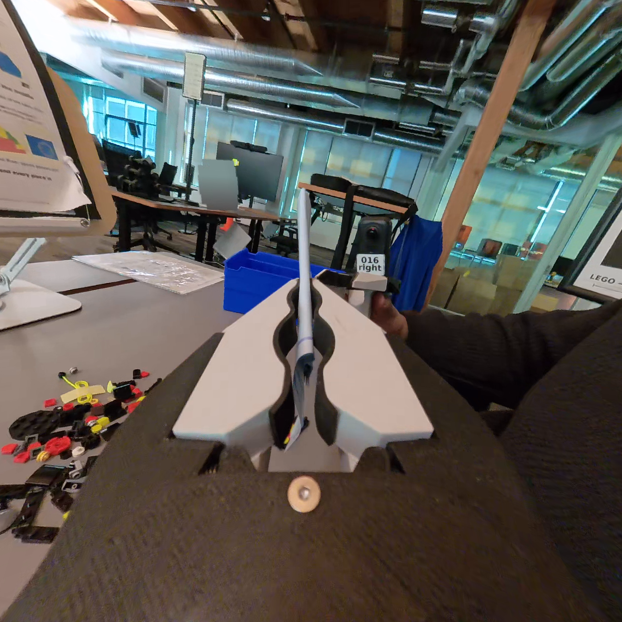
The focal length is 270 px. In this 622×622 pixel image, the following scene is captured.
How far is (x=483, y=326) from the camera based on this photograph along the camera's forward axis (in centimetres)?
43.1

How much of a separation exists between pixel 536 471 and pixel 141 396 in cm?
36.1

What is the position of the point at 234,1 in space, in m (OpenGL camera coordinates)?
(-1.050, 4.250, -3.701)

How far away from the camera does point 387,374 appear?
80 millimetres

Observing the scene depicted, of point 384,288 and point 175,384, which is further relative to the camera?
point 384,288

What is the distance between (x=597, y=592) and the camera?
5.35 inches

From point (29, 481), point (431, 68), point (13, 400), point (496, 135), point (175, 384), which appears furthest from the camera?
point (431, 68)

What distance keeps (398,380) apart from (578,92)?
4.254 metres

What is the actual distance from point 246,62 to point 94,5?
3.253m

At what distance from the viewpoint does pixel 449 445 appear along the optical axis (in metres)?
0.063

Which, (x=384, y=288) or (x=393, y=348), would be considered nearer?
(x=393, y=348)

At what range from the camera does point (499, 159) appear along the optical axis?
4966 millimetres

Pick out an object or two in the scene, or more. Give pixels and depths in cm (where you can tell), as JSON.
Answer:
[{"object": "grey table", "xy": [124, 328], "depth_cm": 41.9}, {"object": "clear plastic bag", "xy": [146, 268]}, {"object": "thin light-blue instruction booklet", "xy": [304, 250], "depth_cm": 14.2}, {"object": "white document stand", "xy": [22, 300], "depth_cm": 41.3}, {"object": "blue bin", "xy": [261, 283], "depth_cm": 54.0}]

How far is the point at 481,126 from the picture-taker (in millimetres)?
2383

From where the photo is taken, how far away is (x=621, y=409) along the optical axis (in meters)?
0.207

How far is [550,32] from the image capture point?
2284 millimetres

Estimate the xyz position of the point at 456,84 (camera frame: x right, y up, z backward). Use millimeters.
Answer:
(1947, 3040, -3655)

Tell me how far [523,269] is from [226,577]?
5.078 meters
